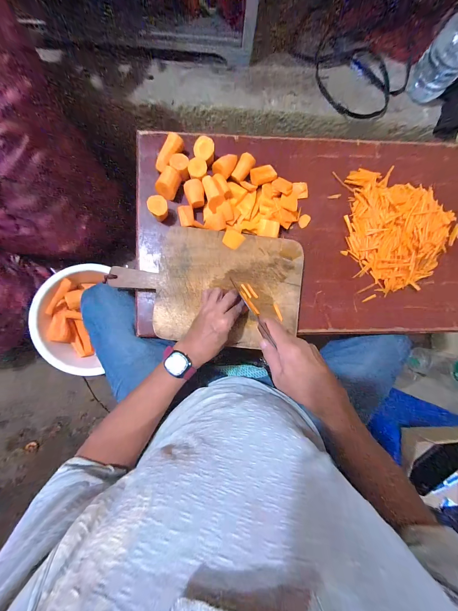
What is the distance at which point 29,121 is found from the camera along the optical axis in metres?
0.433

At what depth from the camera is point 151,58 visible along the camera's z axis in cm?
50.9

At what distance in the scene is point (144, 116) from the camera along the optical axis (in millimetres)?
557

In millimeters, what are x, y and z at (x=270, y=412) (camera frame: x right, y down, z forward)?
(62, 159, 314)

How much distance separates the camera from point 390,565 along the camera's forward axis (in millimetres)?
160

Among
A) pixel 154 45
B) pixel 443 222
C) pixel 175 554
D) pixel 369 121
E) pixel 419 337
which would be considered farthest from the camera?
pixel 419 337

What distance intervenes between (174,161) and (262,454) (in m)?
0.521

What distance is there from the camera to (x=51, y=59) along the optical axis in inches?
16.77

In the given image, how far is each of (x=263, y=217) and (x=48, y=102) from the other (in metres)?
0.515

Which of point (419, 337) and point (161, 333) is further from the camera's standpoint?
point (419, 337)

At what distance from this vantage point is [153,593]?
0.132m

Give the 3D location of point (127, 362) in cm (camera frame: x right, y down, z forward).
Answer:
(-20.7, 11.5, 43.0)

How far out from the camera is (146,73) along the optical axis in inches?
20.63

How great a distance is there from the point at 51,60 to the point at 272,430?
0.788 meters

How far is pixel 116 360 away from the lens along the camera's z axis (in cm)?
43.3

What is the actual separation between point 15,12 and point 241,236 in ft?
1.777

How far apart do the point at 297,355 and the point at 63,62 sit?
741 mm

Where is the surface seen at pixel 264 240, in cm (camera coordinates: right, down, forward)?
(7.4, -13.5, 44.2)

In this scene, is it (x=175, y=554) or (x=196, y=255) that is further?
(x=196, y=255)

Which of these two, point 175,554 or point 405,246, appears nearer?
point 175,554

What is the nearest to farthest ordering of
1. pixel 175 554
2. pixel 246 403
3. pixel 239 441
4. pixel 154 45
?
pixel 175 554 < pixel 239 441 < pixel 246 403 < pixel 154 45

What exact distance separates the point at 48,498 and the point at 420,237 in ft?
2.309

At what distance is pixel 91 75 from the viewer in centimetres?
48.0
